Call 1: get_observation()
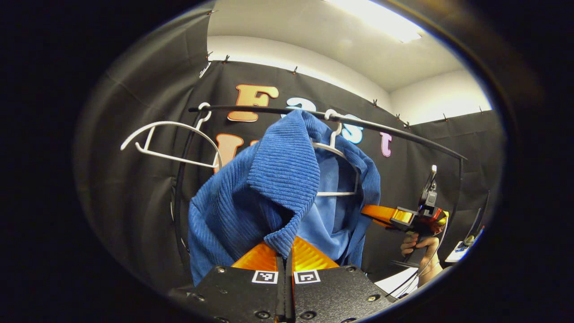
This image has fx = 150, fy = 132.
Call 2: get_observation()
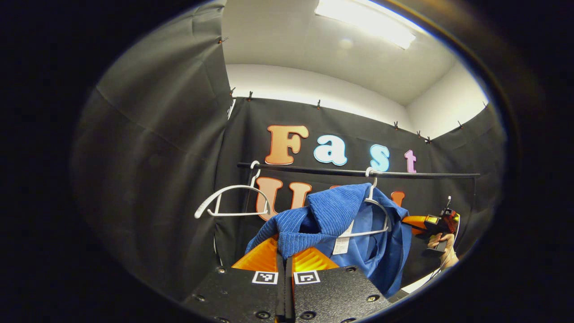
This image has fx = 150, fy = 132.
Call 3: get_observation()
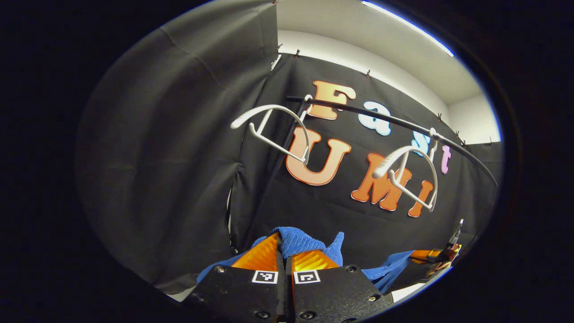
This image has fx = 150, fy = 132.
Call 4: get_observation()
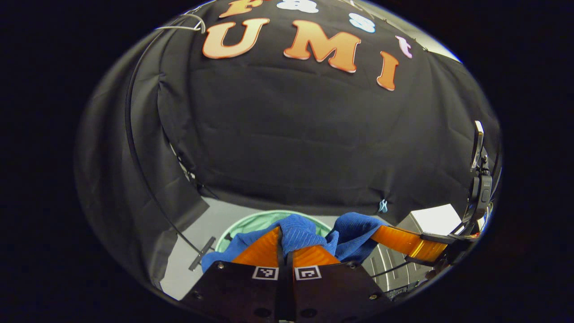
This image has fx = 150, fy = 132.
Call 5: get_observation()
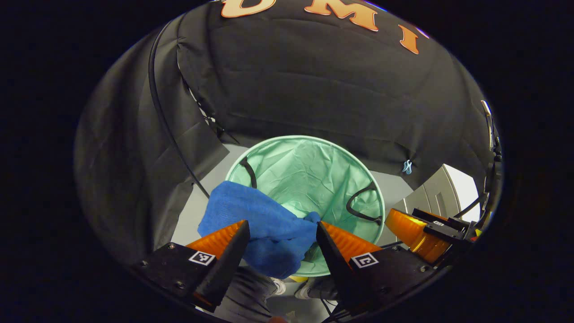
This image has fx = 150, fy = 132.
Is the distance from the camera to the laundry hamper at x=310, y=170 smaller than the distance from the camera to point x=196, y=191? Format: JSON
{"estimate": true}
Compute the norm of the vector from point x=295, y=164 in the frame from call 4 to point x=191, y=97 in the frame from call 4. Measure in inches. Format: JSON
{"estimate_in": 28.4}
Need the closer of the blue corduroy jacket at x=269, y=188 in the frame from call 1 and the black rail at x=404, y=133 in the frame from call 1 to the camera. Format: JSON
{"estimate": "blue corduroy jacket"}
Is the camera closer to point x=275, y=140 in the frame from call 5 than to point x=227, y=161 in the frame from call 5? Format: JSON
{"estimate": true}
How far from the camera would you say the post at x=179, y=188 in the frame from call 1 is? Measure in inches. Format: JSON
{"estimate_in": 11.6}
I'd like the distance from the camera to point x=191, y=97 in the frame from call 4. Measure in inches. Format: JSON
{"estimate_in": 21.2}
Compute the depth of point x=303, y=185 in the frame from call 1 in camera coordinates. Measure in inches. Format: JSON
{"estimate_in": 4.7}
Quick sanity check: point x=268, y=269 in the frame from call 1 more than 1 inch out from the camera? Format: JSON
{"estimate": true}
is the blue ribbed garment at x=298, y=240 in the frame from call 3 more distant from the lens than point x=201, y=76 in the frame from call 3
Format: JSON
{"estimate": false}
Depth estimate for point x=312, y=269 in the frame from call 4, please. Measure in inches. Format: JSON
{"estimate_in": 2.5}
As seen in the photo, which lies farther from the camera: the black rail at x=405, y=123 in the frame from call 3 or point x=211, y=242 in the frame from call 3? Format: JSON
{"estimate": "point x=211, y=242 in the frame from call 3"}
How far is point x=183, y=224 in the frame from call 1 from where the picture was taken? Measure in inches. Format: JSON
{"estimate_in": 25.5}
